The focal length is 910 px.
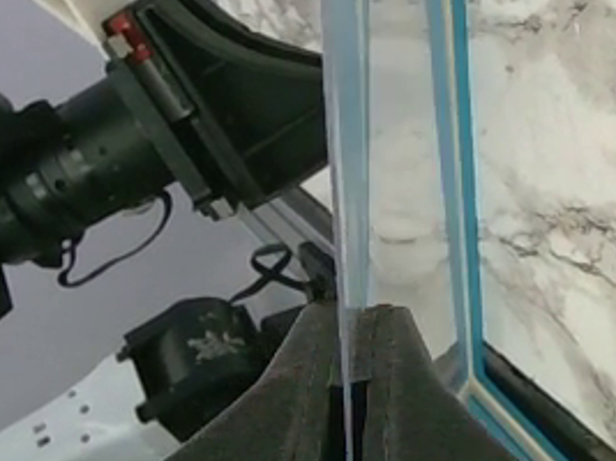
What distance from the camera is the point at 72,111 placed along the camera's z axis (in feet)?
1.330

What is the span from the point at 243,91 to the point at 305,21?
0.193m

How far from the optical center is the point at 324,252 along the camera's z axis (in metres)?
0.679

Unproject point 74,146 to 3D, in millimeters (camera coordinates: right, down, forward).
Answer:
(-100, -37, 402)

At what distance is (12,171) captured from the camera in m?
0.407

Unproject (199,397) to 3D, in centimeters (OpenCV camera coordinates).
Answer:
(-6.3, 9.9, 55.2)

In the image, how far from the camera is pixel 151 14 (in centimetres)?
37.8

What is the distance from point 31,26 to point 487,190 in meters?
0.491

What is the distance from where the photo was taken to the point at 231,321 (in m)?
0.585

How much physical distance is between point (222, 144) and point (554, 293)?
0.156 m

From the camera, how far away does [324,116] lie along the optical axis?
1.312 ft

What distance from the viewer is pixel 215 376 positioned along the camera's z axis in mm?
551

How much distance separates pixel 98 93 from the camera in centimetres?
40.2

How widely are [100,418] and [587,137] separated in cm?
35.5

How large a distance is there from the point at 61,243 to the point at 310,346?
1.079ft

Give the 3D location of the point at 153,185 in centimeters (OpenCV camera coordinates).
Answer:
(-6.8, -2.0, 41.2)

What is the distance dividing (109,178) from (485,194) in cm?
16.7

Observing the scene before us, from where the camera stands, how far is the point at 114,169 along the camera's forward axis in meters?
0.403
